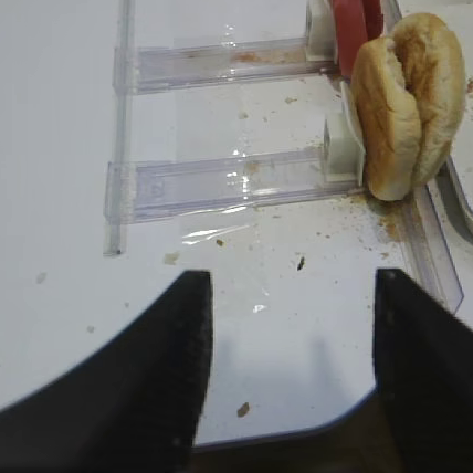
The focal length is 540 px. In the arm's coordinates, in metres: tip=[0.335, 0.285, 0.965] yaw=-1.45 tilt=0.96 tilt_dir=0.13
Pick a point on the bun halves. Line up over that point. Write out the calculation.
Bun halves: at (405, 108)
Where the gripper would land: (295, 431)
Gap right in the picture ≈ 0.055 m
Gap up in the picture ≈ 0.127 m
Picture right, in the arm's axes = (cos(yaw), sin(yaw)) = (cos(-1.45), sin(-1.45)) = (0.121, -0.993)
Picture up, in the arm's axes = (-sin(yaw), cos(yaw)) = (0.993, 0.121)
Move = gap right × picture right + gap up × picture up = 0.055 × (0.121, -0.993) + 0.127 × (0.993, 0.121) = (0.133, -0.039) m
Goal = tip + move = (0.335, 0.285) + (0.133, -0.039) = (0.468, 0.246) m
Distance to move = √(0.133² + (-0.039)²) = 0.139 m
Lined up before the move (within 0.02 m)? 0.139 ≥ 0.02, so no
